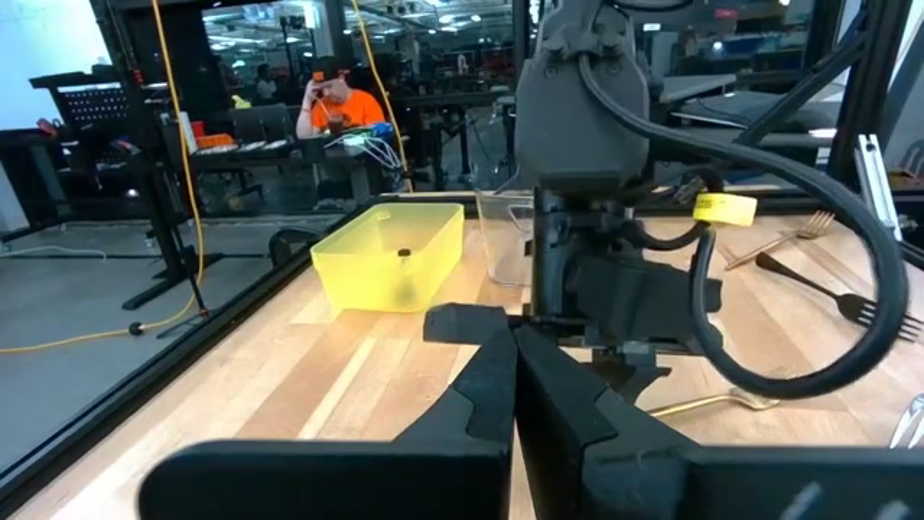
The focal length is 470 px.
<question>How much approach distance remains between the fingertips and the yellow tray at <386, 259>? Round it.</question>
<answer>14 inches forward.</answer>
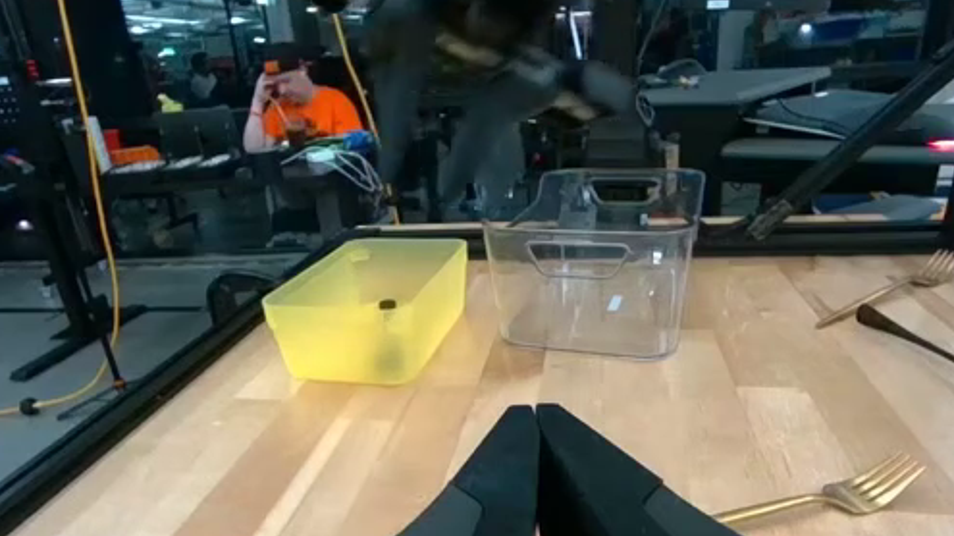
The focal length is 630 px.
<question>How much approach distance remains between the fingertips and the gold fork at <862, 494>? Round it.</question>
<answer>7 inches forward.</answer>
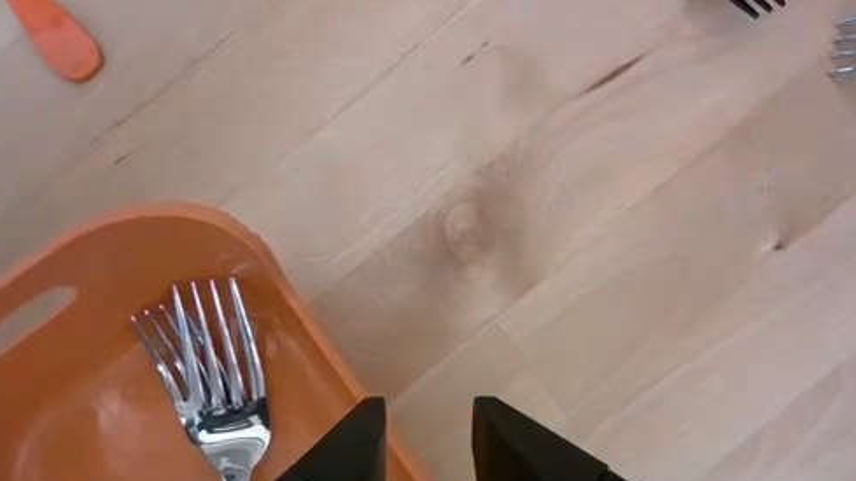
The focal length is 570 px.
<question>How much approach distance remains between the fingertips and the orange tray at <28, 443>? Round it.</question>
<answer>3 inches forward.</answer>
